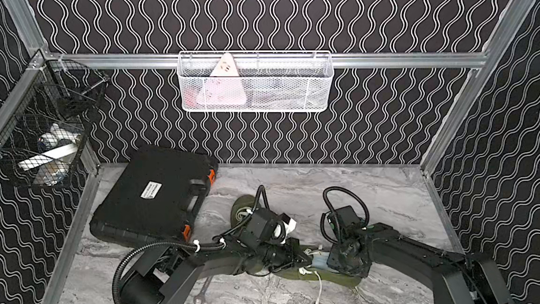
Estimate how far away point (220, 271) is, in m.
0.682
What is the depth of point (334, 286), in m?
0.952
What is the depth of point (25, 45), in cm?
89.6
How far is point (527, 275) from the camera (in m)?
0.817
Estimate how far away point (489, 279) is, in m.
0.501
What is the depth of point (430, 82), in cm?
101.9
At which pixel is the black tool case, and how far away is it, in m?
(151, 180), 1.089 m
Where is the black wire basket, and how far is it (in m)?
(39, 139), 0.855 m
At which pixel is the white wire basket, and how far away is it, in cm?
(210, 81), 91.1 cm
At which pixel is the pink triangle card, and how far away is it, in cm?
(224, 86), 88.1 cm
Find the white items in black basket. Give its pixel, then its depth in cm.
(56, 149), 76.1 cm
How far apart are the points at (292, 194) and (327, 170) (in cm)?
17.4
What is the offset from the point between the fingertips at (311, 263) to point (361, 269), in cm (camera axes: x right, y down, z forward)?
11.5, 0.6, -5.2
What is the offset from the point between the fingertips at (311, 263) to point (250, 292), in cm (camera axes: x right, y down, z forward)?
-15.6, 8.5, 2.9
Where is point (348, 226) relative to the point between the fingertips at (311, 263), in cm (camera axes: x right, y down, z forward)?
5.7, -10.6, -13.7
